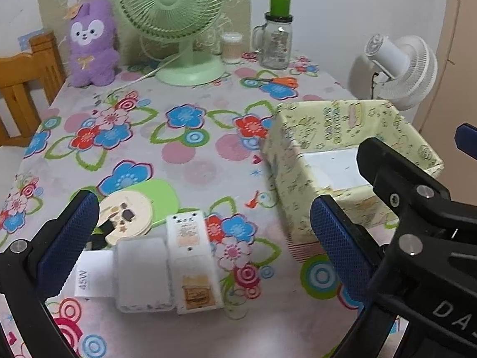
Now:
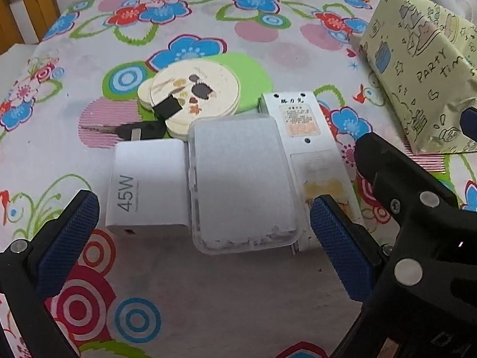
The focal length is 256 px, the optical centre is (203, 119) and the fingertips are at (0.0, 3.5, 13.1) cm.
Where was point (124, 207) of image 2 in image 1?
[82, 287]
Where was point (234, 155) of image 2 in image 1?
[138, 261]
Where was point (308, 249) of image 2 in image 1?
[183, 313]
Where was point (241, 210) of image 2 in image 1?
[140, 291]
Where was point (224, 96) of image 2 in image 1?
[141, 219]
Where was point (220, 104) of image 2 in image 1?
[138, 226]
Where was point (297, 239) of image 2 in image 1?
[173, 308]
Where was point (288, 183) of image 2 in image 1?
[167, 277]
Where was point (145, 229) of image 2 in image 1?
[95, 298]
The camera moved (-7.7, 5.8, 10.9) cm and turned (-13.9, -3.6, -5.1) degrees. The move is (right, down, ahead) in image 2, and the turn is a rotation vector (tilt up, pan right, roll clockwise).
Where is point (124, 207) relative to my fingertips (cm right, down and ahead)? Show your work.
In image 1: (82, 287)
Lens distortion: too large to triangulate
Depth ≈ 12.8 cm
Right of the camera ≈ -4.3 cm
Down from the camera ≈ 4.7 cm
Offset = (right, down, depth) - fingertips = (-4.3, 4.7, 12.8) - (0.0, 3.5, 13.1) = (-4.3, 1.2, -0.3) cm
Would closing now pinch that exact spot? maybe
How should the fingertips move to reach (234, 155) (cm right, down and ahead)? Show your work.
In image 1: (138, 261)
Lens distortion: too large to triangulate
Depth ≈ 14.5 cm
Right of the camera = (x - centre x) · depth / focal length = (234 - 203) · 14.5 / 256 = 1.8 cm
Down from the camera = (y - centre y) · depth / focal length = (155 - 119) · 14.5 / 256 = 2.0 cm
Offset = (right, down, depth) - fingertips = (1.8, 2.0, 14.5) - (0.0, 3.5, 13.1) = (1.8, -1.5, 1.4) cm
Would closing now pinch that exact spot? no
